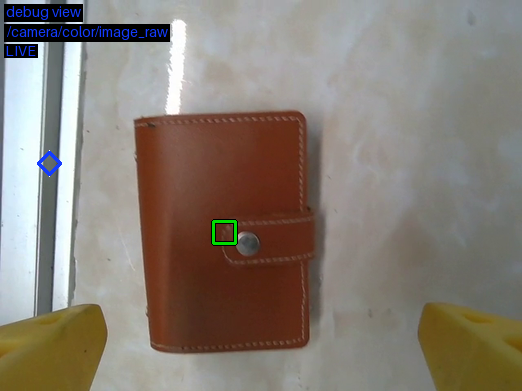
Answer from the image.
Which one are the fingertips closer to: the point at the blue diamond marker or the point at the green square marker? The point at the green square marker is the nearer one.
